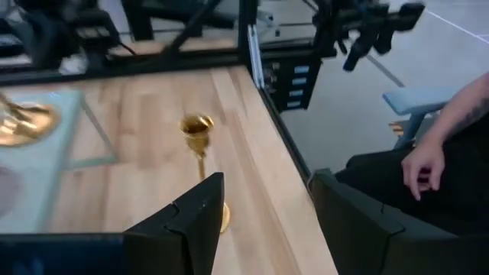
Operator: How far in the gripper's pointing direction does the brass holder at x=195, y=123 lie beyond the fingertips?
Robot: about 13.9 cm
Operator: Find the left/right offset of the brass holder at x=195, y=123 relative to the tips of the gripper.
Robot: left 6.1 cm
